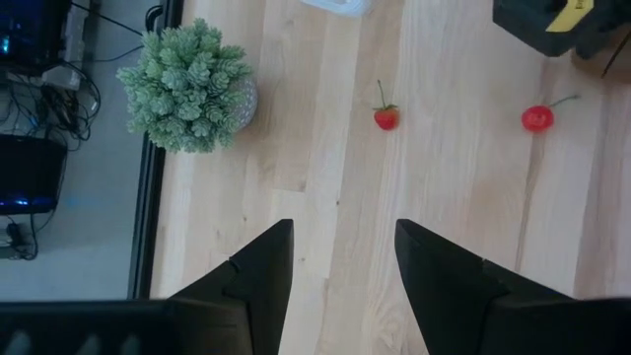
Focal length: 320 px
(1) Camera-to-stem @ [575, 97] range? I need it in centimetres.
Solution: 28.9
(2) tcp to the little strawberry @ [386, 114] along the approach axis, how far
I need it in centimetres.
Solution: 25.7
(3) Move the end effector until it points at the little strawberry @ [386, 114] — how far in each direction, sideways and vertical? I need it in centimetres. Count left and up as positive.
Solution: [-6.5, 0.4]
(4) what's the in-plane offset to the stem @ [575, 97] from the tool tip's line
I need it in centimetres. Positive means left and up.
Solution: [-22.5, 2.9]
